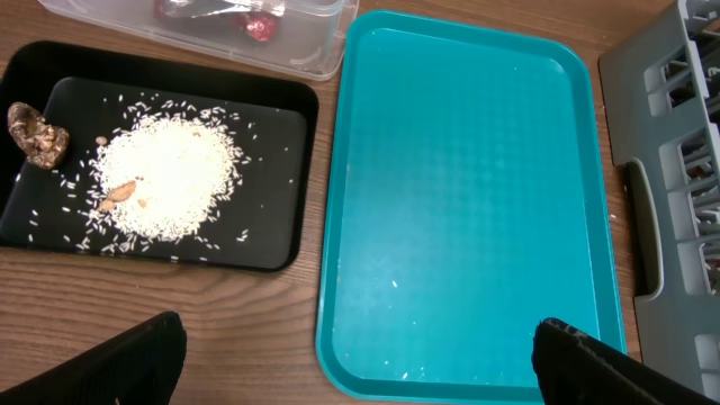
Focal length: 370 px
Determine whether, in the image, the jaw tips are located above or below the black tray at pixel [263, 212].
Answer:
In the image, the jaw tips are below the black tray at pixel [263, 212].
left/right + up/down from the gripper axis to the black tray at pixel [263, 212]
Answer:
To center the black tray at pixel [263, 212] on the tool axis, the gripper moves 9.2 cm to the left and 8.9 cm down.
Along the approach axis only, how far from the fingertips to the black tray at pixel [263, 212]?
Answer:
About 23.9 cm.
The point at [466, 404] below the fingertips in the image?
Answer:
Yes.
